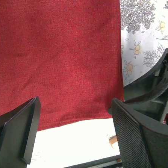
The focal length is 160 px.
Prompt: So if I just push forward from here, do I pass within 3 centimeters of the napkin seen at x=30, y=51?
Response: Nope.

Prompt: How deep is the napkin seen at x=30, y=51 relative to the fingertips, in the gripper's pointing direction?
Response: 10.1 centimeters.

